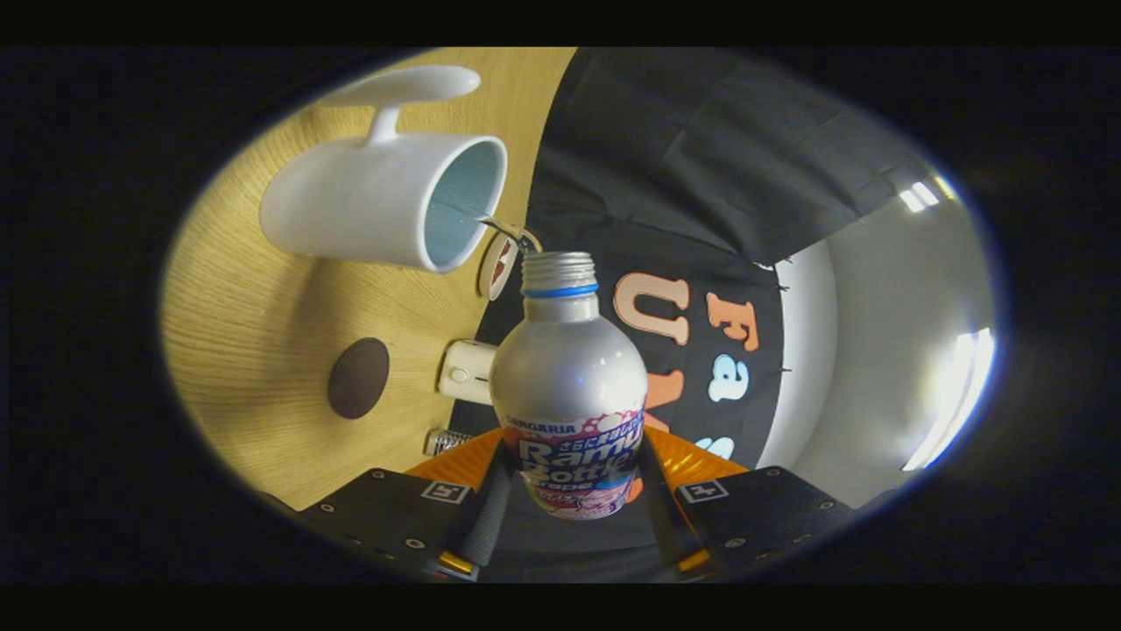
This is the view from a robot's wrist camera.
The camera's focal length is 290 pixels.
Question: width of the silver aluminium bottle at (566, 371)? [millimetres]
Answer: My estimate is 58 millimetres.

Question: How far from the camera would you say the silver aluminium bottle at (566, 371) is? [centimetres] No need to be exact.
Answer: Maybe 9 centimetres.

